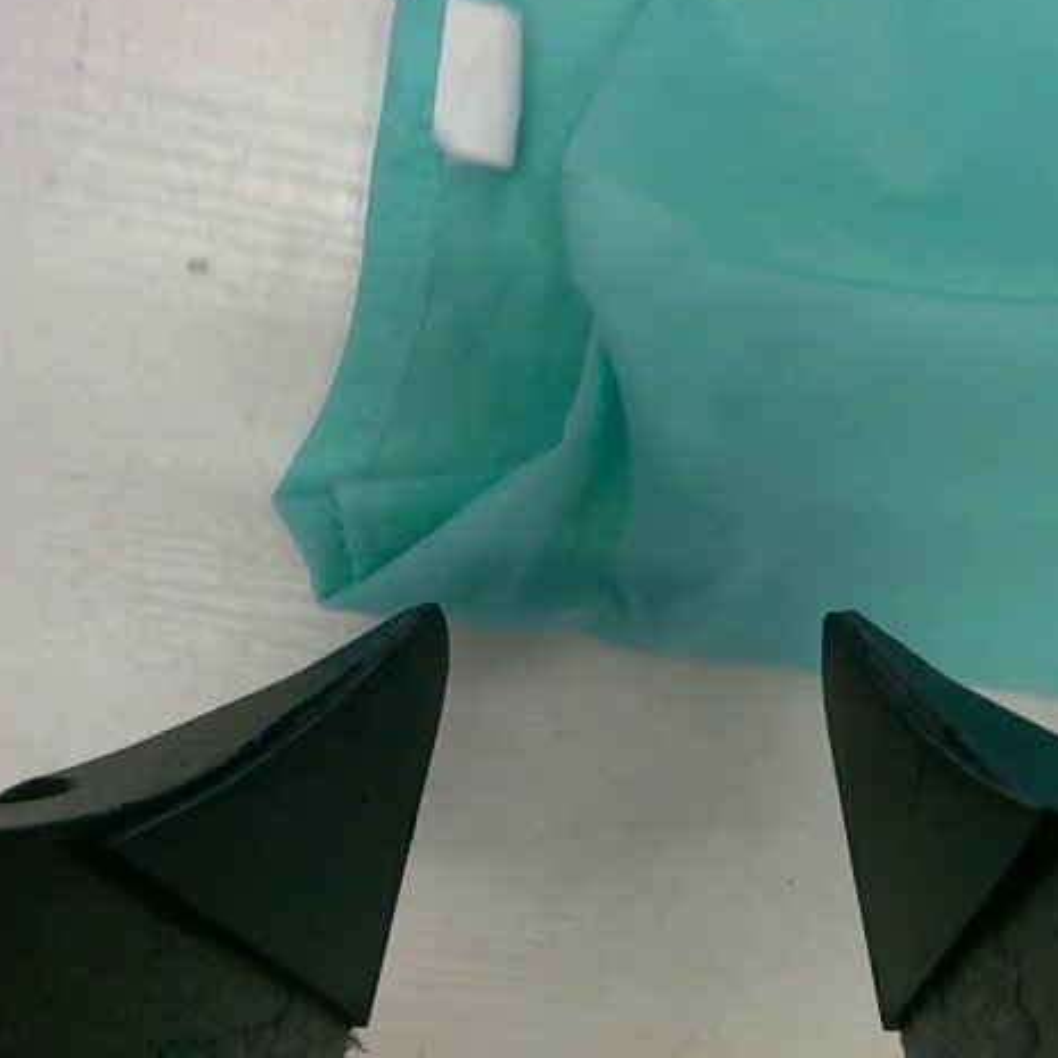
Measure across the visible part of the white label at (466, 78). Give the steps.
True size ≈ 1.5 cm
Edge pixels: (437, 75), (519, 84)
Apparent size = √((519 - 437)² + (84 - 75)²) = 82 px
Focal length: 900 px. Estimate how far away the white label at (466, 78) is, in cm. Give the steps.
Distance from the camera = focal length · true size / apparent size = 900 · 1.5 / 82 = 16.5 cm
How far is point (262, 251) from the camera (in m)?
0.166
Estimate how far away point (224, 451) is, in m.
0.173
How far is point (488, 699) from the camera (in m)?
0.194
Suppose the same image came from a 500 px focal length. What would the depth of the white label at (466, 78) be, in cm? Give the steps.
Distance from the camera = focal length · true size / apparent size = 500 · 1.5 / 82 = 9.1 cm
